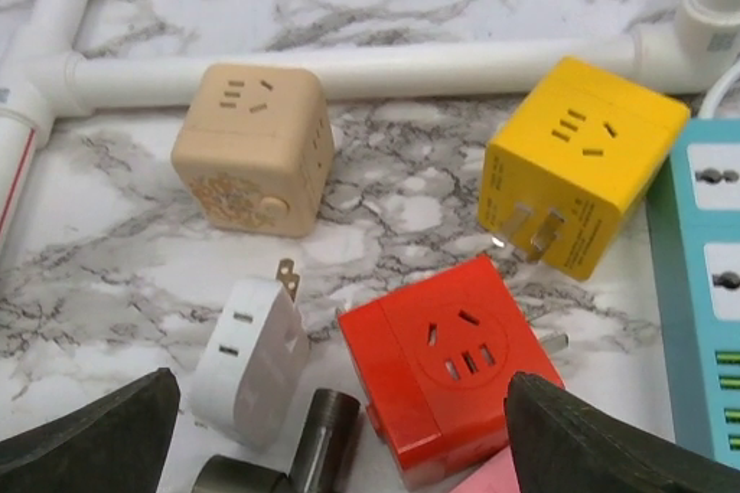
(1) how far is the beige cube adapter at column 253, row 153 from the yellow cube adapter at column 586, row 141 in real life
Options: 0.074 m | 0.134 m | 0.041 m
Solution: 0.134 m
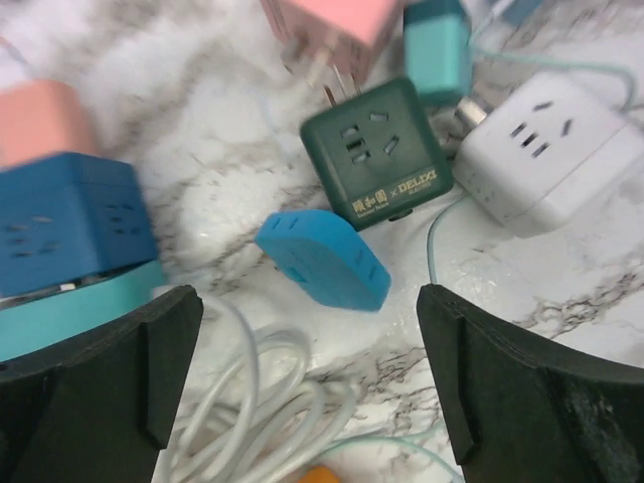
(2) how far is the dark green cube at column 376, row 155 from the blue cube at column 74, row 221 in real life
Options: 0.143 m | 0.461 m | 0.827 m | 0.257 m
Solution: 0.143 m
